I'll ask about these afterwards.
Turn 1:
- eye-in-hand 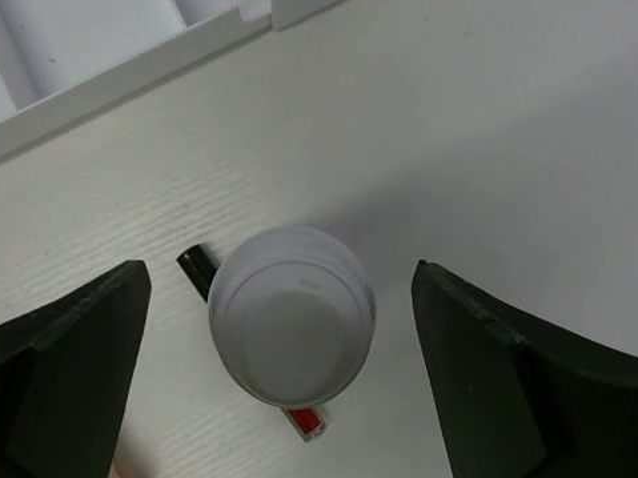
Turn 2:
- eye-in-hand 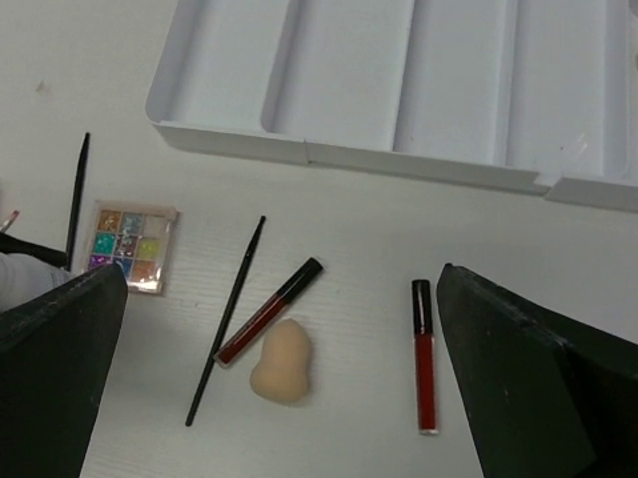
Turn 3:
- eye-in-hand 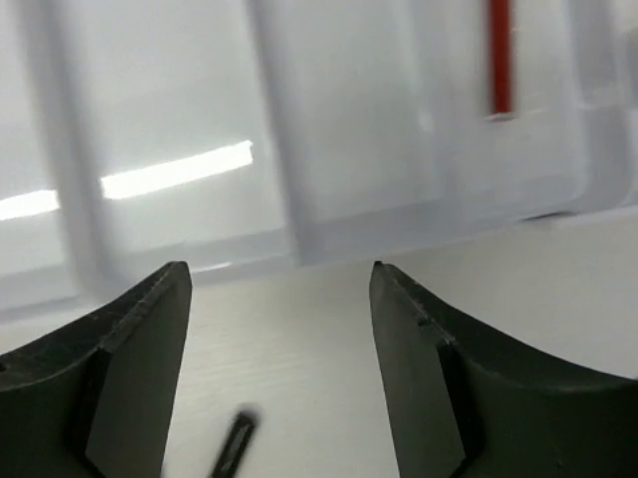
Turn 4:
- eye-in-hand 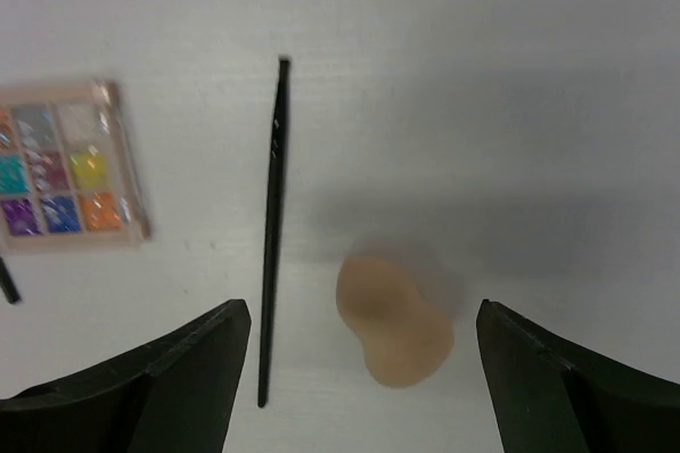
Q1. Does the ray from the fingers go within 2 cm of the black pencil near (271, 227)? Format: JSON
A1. {"answer": false}

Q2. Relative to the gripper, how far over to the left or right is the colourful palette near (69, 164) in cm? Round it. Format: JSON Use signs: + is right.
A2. {"right_cm": -13}

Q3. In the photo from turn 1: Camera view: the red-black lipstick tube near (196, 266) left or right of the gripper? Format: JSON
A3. {"answer": "left"}

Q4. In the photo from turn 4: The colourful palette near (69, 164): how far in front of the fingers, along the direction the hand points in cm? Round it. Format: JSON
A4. {"answer_cm": 7}

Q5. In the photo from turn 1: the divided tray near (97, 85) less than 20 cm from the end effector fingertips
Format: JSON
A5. {"answer": true}

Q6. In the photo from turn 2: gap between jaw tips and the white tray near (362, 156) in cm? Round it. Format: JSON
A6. {"answer_cm": 26}

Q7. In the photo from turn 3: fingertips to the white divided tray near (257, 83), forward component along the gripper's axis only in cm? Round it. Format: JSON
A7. {"answer_cm": 13}

